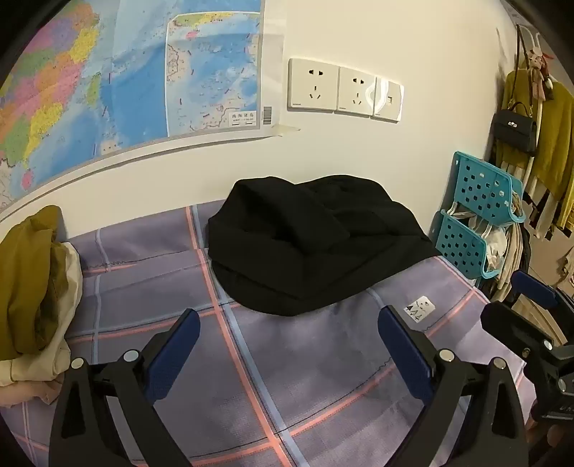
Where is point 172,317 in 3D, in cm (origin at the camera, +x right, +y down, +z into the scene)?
(-12.7, 8.4, 21.1)

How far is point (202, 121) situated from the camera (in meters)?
0.26

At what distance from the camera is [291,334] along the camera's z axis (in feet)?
0.68

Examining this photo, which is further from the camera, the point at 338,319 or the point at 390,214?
the point at 390,214

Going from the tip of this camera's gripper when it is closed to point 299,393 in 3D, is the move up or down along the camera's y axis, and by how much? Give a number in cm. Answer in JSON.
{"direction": "down", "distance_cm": 9.5}

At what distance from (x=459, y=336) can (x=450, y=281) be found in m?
0.10

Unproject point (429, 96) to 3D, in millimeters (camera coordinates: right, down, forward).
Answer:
(332, -339, 357)

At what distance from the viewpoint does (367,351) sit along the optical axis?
18.7cm

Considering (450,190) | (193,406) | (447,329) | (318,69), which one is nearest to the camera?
(193,406)

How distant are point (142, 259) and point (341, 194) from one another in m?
0.32

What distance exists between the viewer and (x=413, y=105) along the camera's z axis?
0.35m

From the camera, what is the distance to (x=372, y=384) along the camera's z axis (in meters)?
0.16

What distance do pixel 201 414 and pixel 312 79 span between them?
16.93 inches

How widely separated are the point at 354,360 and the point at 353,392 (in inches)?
1.32

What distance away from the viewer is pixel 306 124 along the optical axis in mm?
318

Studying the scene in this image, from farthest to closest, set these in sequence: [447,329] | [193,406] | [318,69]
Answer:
[318,69] → [447,329] → [193,406]

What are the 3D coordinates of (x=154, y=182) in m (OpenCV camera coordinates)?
(-0.184, -0.081, 0.258)

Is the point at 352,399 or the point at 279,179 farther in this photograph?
the point at 279,179

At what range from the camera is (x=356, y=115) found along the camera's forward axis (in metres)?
0.33

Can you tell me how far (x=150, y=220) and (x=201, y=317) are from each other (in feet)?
0.51

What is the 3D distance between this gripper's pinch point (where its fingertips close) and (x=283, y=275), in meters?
0.12

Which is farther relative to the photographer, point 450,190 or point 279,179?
point 450,190

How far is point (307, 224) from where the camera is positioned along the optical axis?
27.9cm

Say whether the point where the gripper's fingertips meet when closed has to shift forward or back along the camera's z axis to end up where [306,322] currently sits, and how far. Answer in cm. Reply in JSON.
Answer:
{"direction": "forward", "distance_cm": 8.7}

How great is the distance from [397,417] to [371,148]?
1.377 ft

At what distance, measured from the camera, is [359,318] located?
219 millimetres

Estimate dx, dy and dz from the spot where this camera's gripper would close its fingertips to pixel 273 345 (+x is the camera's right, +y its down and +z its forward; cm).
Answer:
(-1.4, 6.5, 6.6)
